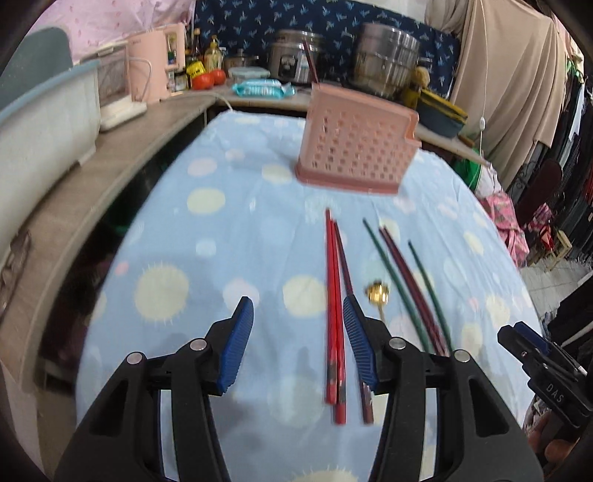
Of the two, point (358, 281) and point (222, 198), which one is farther back? -> Point (222, 198)
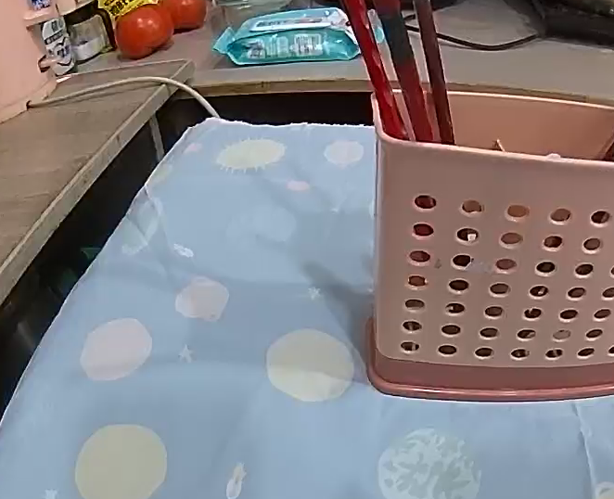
Of the two, point (454, 169) and point (506, 2), which one is farther back? -> Point (506, 2)
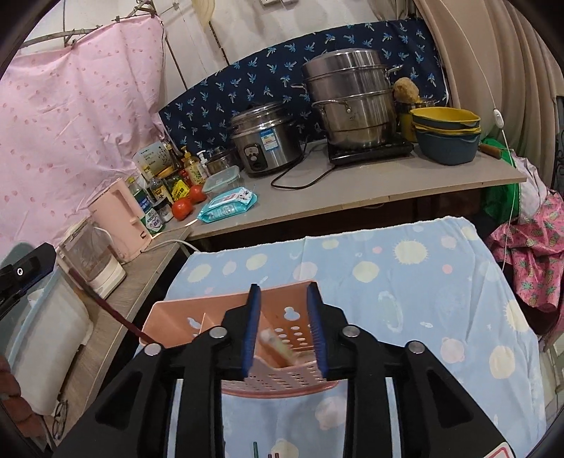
Of the two, point (367, 80) and point (331, 346), which one is farther back? -> Point (367, 80)
